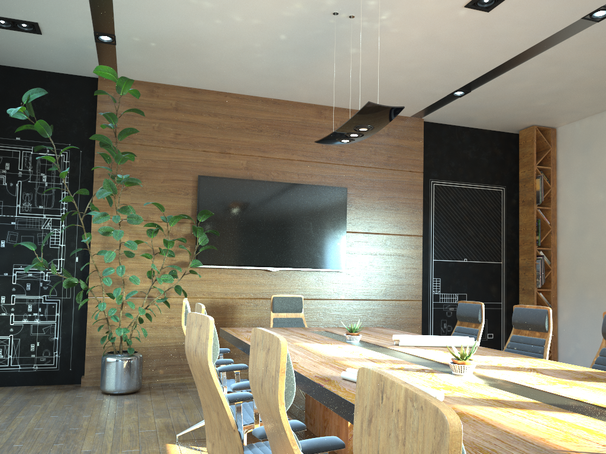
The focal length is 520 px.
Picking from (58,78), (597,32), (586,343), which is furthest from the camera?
(586,343)

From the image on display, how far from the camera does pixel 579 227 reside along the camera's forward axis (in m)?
7.55

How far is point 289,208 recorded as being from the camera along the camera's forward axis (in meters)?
6.94

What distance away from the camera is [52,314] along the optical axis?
615cm

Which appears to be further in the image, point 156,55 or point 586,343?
point 586,343

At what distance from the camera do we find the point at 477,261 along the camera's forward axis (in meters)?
8.01

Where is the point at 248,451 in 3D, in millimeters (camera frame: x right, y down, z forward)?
(-276, 1008, 2638)

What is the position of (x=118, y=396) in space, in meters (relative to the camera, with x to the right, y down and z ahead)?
(-1.98, 1.56, 5.63)

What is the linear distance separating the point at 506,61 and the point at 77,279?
5.29 meters

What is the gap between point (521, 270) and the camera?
7984 millimetres

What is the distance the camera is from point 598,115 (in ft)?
24.0

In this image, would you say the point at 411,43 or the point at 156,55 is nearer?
the point at 411,43

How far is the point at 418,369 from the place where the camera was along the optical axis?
2977 mm

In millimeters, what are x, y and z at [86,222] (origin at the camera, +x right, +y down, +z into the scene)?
(-2610, -345, 6309)

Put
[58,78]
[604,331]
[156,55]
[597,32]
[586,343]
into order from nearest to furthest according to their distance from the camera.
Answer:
1. [604,331]
2. [597,32]
3. [156,55]
4. [58,78]
5. [586,343]

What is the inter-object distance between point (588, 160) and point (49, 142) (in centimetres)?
717

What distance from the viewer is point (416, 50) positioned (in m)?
5.47

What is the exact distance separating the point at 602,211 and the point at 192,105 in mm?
5686

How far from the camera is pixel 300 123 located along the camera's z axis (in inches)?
280

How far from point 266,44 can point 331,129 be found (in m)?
2.05

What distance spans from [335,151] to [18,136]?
12.9ft

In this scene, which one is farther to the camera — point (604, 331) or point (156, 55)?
point (156, 55)

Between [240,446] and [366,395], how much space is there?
137 cm
